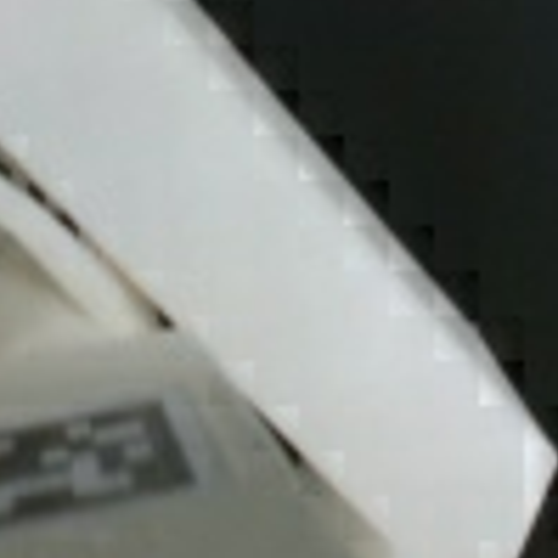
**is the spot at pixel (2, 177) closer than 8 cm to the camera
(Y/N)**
N.

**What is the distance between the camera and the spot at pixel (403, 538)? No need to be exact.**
The distance from the camera to the spot at pixel (403, 538) comes out to 14 cm.

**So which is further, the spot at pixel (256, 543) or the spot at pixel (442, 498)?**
Seen from the camera, of the spot at pixel (256, 543) and the spot at pixel (442, 498) the further one is the spot at pixel (442, 498).

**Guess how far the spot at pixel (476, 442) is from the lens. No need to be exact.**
The camera sees the spot at pixel (476, 442) at a depth of 14 cm.

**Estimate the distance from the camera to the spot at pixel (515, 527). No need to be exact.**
Looking through the camera, the spot at pixel (515, 527) is about 15 cm away.

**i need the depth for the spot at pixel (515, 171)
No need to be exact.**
From where the picture was taken, the spot at pixel (515, 171) is about 17 cm away.

